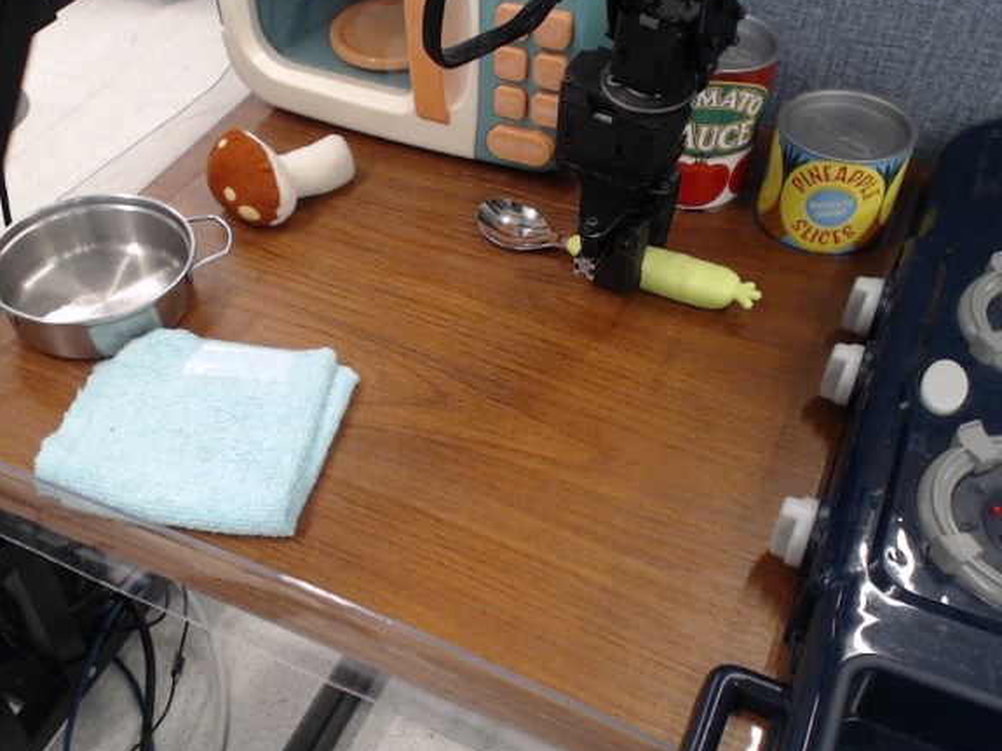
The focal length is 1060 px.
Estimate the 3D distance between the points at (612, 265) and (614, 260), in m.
0.004
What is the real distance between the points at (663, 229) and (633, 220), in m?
0.045
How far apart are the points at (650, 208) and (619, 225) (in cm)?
4.6
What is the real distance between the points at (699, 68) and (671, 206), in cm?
9.0
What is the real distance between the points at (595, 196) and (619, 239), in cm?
2.5
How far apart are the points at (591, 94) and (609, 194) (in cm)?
4.4
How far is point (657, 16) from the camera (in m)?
0.413
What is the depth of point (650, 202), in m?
0.510
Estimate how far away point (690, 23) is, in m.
0.413
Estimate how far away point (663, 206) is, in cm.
50.7
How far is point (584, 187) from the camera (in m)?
0.470
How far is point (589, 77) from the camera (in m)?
0.449
